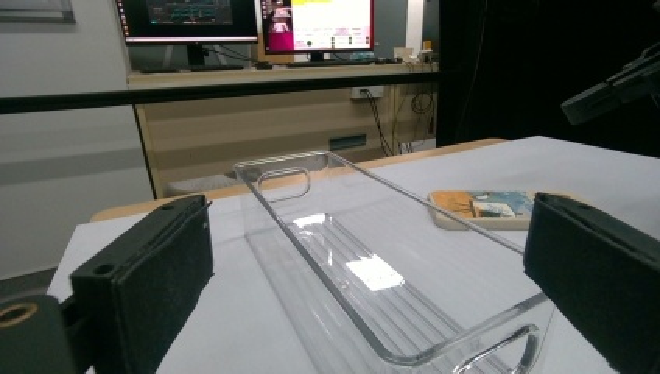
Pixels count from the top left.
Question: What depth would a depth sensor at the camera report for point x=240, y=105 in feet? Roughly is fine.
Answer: 5 feet

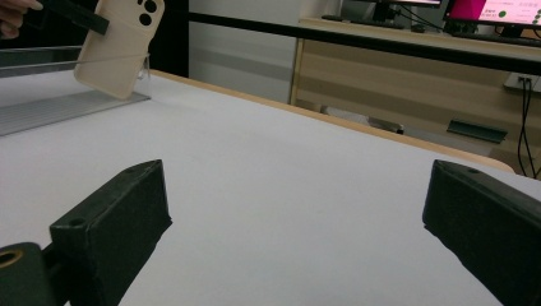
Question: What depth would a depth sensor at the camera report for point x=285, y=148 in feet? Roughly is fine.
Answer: 1 foot

